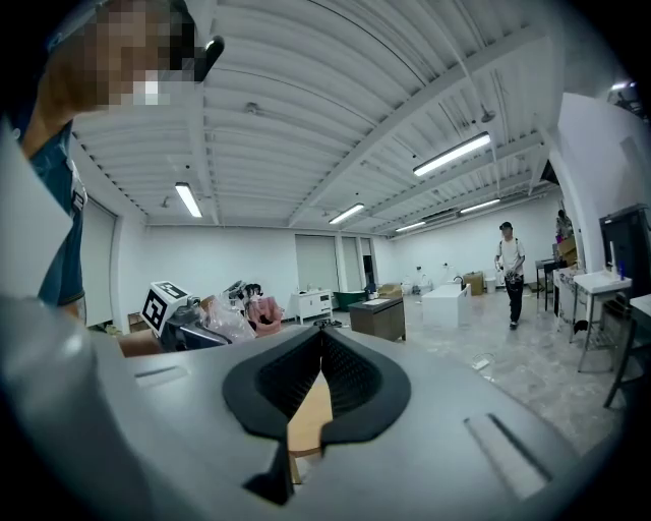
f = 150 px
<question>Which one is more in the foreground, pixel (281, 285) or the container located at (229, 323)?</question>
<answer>container located at (229, 323)</answer>
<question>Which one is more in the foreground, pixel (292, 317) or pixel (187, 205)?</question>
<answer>pixel (187, 205)</answer>
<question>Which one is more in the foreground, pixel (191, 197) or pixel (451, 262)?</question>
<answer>pixel (191, 197)</answer>
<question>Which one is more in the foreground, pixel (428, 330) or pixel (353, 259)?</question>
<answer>pixel (428, 330)</answer>
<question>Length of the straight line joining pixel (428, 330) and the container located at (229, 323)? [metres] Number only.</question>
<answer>3.22</answer>
